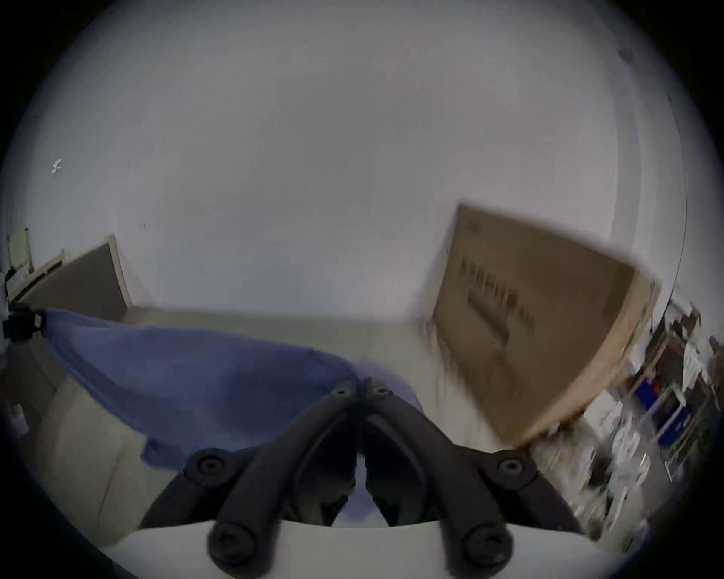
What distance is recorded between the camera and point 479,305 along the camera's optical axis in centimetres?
54.9

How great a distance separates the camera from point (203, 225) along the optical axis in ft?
1.945

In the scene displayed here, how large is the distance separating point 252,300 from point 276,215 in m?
0.338

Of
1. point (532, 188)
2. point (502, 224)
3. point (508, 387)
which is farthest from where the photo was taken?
point (532, 188)

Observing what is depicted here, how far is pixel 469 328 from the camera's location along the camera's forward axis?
588 millimetres

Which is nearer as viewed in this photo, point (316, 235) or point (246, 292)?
point (316, 235)

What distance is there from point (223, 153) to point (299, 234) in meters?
0.389

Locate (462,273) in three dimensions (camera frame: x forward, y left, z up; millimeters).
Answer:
(651, -330, 53)

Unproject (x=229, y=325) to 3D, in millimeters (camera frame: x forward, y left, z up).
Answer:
(684, 486, -131)

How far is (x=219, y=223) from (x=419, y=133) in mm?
709

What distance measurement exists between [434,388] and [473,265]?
1.236 feet

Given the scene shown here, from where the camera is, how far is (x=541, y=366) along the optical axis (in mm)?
308

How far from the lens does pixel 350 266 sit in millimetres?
715

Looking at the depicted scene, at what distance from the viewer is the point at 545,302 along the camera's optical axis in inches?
12.60

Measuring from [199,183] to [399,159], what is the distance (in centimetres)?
66.9

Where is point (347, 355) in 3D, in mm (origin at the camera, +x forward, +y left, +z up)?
(627, 45, -198)

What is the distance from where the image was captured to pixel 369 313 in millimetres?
806

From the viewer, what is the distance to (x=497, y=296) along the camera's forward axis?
1.561 ft

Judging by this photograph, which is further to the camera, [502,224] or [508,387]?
[502,224]

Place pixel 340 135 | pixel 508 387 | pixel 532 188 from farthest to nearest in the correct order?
pixel 532 188, pixel 340 135, pixel 508 387

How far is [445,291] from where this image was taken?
76.6 cm

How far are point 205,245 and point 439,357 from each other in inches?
35.50

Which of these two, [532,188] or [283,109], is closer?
[283,109]
